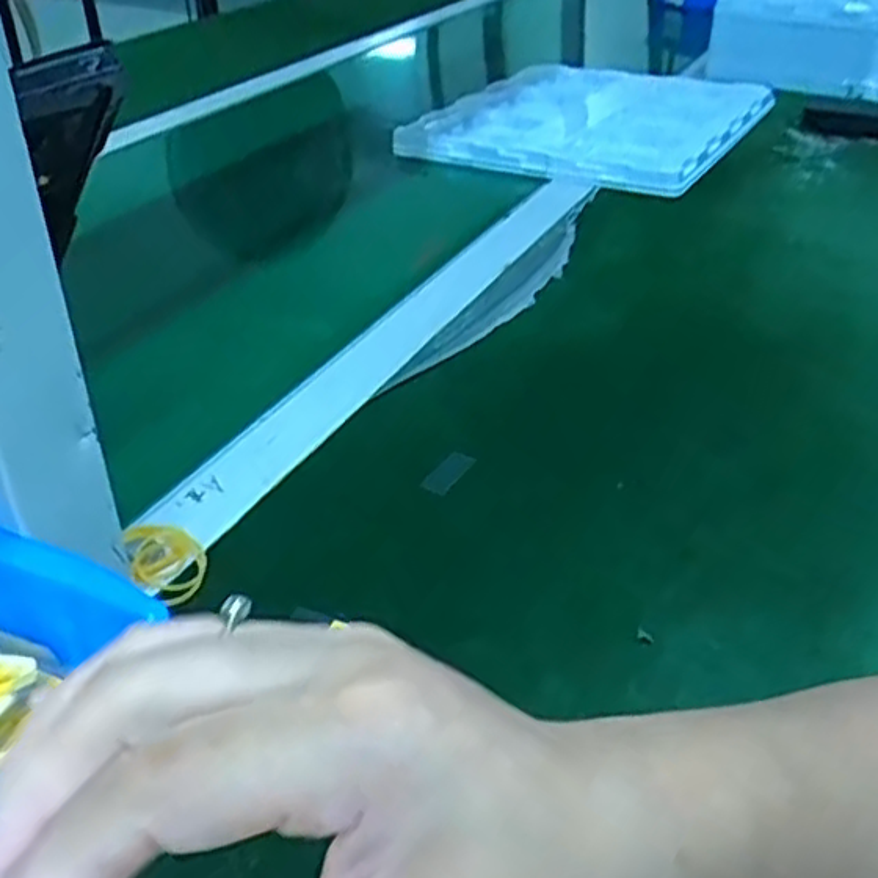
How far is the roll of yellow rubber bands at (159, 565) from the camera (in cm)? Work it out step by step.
Endpoints: (128, 564), (207, 564)
Real size ≈ 3.4 cm
Size in pixels = 207 - 128 = 79 px
Focal length ≈ 940 px
Distance = focal length · real size / size in pixels = 940 · 3.4 / 79 = 40.5 cm
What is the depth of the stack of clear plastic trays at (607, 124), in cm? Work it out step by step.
Endpoints: (397, 128), (717, 162)
Real size ≈ 30.5 cm
Size in pixels = √((717 - 397)² + (162 - 128)²) = 322 px
Distance = focal length · real size / size in pixels = 940 · 30.5 / 322 = 89.0 cm
